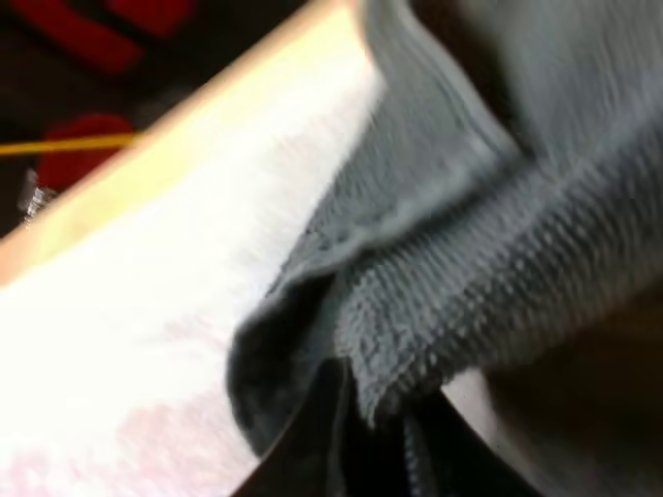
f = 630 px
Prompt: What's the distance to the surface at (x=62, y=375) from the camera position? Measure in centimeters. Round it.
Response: 48 cm

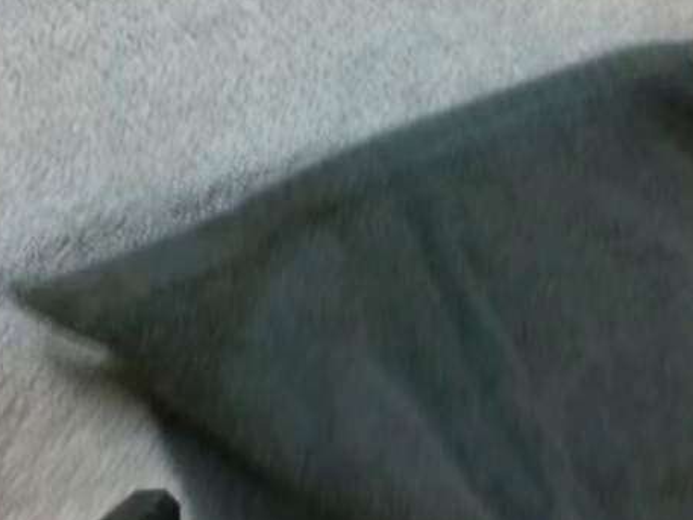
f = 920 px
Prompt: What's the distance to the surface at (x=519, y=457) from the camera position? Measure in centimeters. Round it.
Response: 30 cm

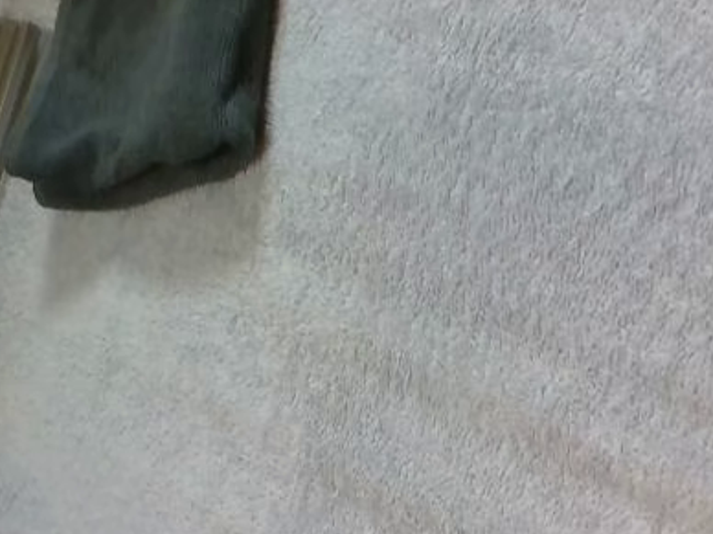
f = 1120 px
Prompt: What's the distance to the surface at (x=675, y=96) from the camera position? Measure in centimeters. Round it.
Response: 37 cm

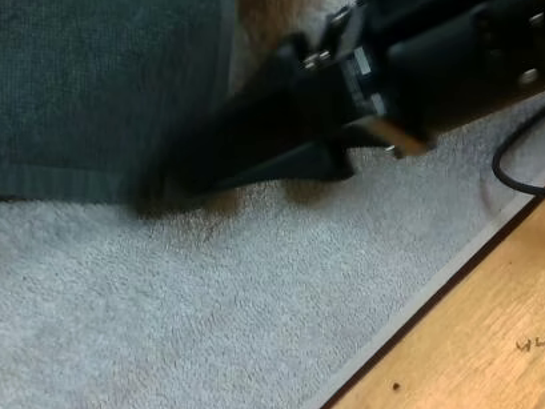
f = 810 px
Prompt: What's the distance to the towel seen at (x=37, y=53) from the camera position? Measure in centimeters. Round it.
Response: 34 cm

